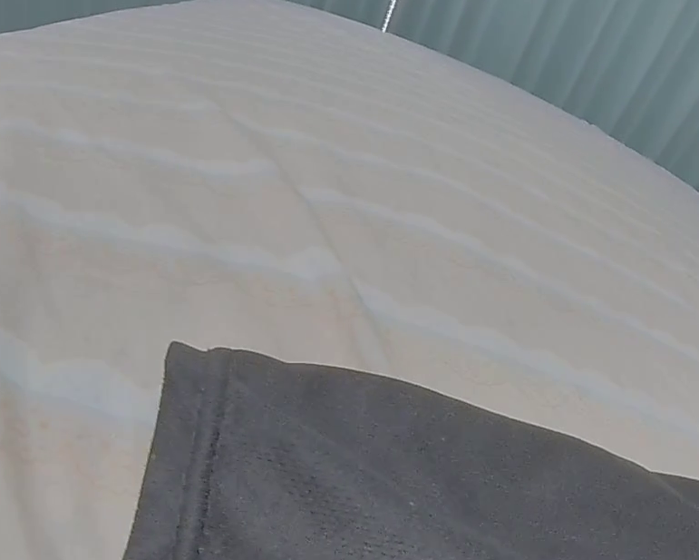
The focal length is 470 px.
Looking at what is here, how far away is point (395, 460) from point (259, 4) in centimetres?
109.1

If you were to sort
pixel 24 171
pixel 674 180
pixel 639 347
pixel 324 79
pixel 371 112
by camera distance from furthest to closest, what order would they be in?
1. pixel 674 180
2. pixel 324 79
3. pixel 371 112
4. pixel 639 347
5. pixel 24 171

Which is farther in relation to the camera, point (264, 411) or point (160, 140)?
point (160, 140)

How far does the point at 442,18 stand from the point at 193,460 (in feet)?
5.08

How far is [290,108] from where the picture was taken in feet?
1.18

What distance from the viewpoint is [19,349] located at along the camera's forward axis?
11.7 centimetres

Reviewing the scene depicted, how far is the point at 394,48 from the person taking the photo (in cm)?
89.3

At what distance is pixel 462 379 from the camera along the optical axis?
16.5 centimetres

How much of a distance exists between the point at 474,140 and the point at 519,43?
1165 mm

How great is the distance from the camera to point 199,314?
5.89 inches

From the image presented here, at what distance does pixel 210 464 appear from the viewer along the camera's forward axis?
0.10 m

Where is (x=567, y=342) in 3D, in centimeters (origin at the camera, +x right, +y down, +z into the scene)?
(10.4, 2.6, 21.3)

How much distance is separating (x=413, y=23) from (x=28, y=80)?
52.03 inches

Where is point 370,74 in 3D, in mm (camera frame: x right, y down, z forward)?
(24, -247, 572)

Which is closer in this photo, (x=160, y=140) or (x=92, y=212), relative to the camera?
(x=92, y=212)

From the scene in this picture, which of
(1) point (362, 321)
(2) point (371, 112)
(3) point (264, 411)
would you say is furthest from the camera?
(2) point (371, 112)

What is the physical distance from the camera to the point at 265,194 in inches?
8.97

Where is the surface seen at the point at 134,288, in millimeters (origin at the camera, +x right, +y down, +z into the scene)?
(-71, 0, 152)

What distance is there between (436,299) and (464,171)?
0.19m

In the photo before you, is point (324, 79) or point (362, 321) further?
point (324, 79)

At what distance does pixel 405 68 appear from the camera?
0.71 metres

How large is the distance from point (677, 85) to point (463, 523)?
1753 mm

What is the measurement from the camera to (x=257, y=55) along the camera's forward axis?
0.49 m
